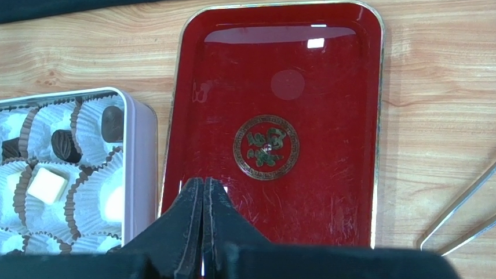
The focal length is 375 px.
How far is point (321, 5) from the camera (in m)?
0.303
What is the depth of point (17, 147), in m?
0.369
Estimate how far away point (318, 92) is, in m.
0.308
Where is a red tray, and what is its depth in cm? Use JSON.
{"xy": [289, 70], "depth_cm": 31.9}
